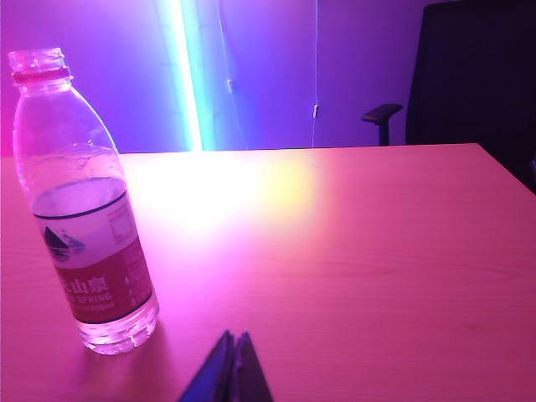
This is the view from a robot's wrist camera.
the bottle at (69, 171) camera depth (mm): 245
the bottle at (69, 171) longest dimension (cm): 22.6
